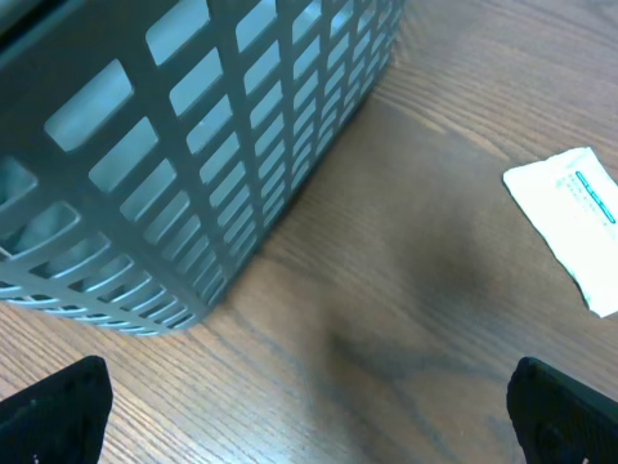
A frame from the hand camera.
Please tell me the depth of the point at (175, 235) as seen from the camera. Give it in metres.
The point at (175, 235) sits about 0.190 m away.
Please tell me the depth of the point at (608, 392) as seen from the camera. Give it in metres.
The point at (608, 392) sits about 0.286 m away.
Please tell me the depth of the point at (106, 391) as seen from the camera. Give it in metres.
The point at (106, 391) sits about 0.097 m away.
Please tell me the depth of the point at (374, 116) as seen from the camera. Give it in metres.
The point at (374, 116) sits about 0.400 m away.
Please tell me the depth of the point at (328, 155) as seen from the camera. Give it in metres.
The point at (328, 155) sits about 0.382 m away.
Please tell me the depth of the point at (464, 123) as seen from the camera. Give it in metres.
The point at (464, 123) sits about 0.393 m away.
